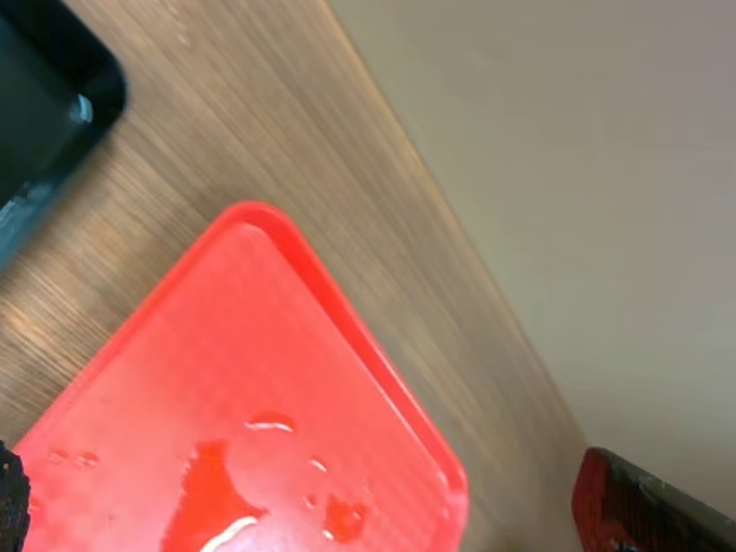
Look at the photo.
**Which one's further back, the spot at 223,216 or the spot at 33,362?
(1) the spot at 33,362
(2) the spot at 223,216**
2

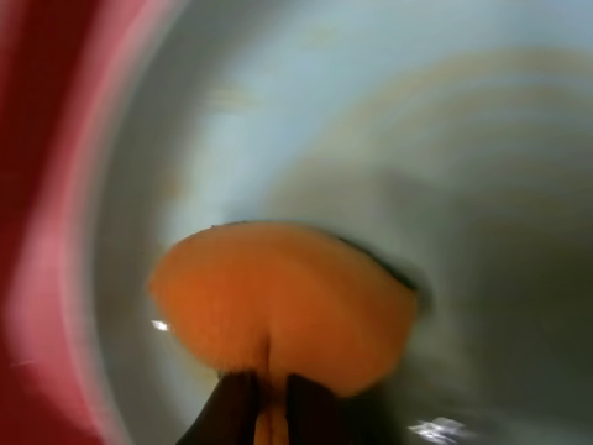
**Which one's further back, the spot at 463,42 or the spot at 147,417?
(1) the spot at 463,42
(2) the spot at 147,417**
2

